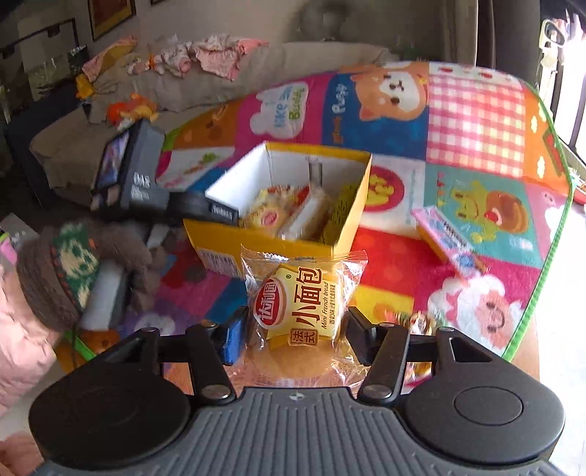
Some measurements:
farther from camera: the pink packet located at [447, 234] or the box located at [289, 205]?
box

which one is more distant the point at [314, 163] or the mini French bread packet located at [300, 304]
point at [314, 163]

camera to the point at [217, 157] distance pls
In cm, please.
57.5

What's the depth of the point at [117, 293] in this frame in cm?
21.0

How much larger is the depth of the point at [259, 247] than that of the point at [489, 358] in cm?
18.7

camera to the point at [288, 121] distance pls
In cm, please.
51.2

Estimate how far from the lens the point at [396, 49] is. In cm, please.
81.8

